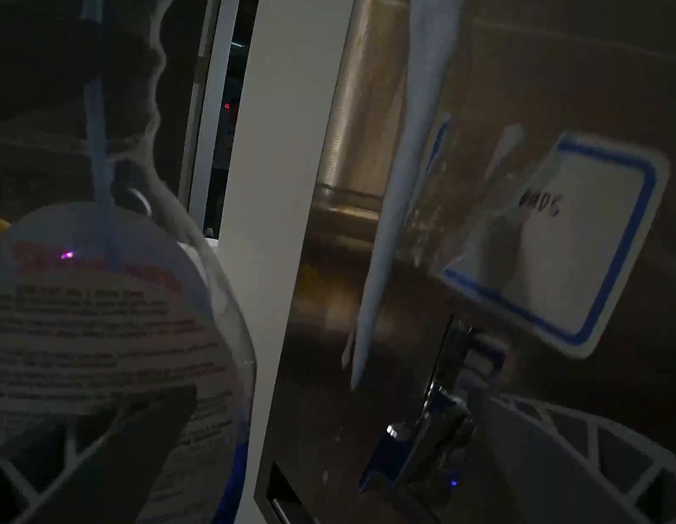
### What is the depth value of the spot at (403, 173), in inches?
6.8

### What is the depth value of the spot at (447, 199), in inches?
6.0

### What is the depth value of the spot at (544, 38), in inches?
4.8

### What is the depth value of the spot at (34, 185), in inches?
3.5

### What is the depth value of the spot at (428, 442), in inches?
5.9

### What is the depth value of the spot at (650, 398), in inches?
3.6

